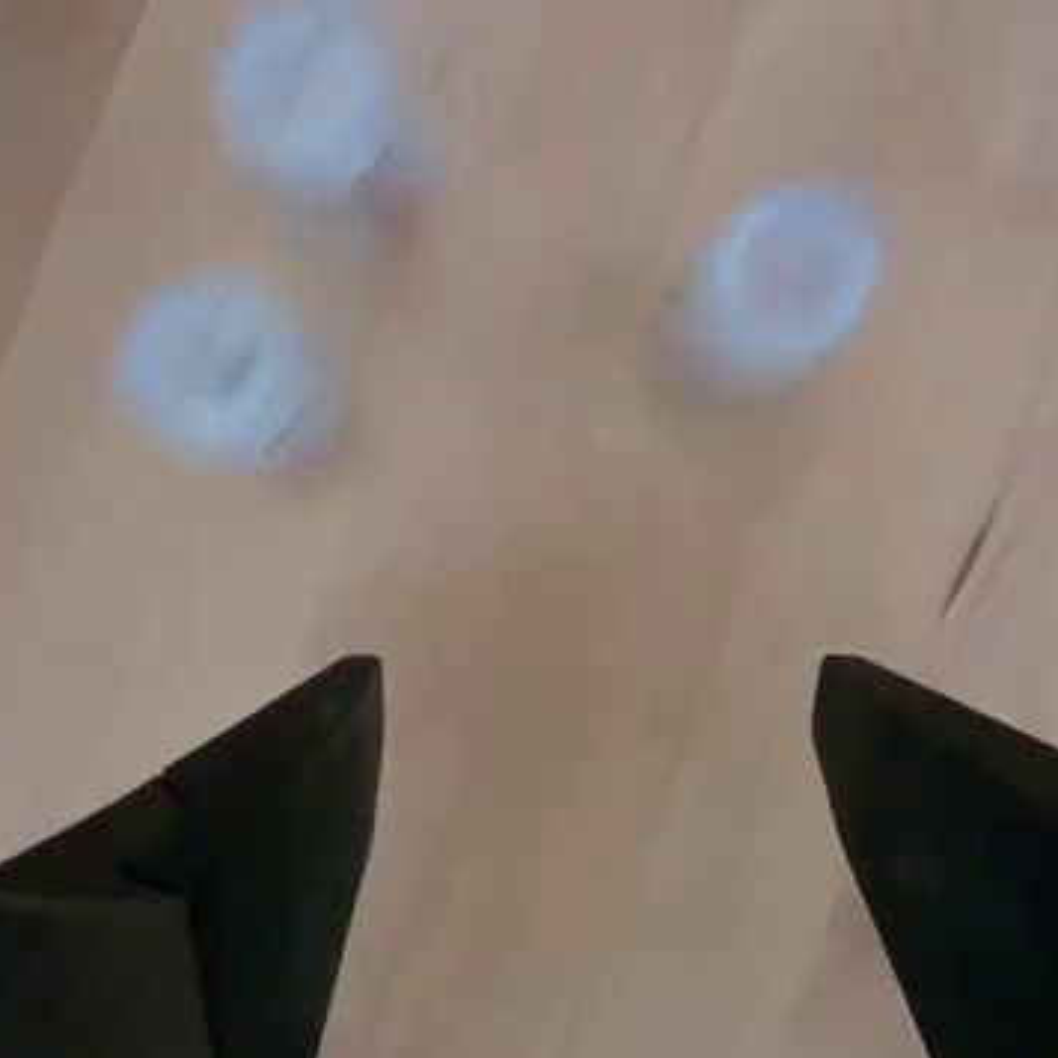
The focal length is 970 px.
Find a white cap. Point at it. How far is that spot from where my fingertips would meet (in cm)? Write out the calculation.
Where the fingertips would meet: at (590, 714), depth ≈ 11.0 cm
White cap: at (304, 78), depth ≈ 17.7 cm
Forward = object depth - fingertip depth = 17.7 - 11.0 = 6.7 cm
Right of the fingertips ≈ -4.6 cm
Down from the fingertips ≈ -10.5 cm
Total distance = √(forward² + right² + down²) = √(6.7² + (-4.6)² + (-10.5)²) = 13.3 cm
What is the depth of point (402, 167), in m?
0.240
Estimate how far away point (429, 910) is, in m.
0.228
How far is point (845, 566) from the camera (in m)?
0.241
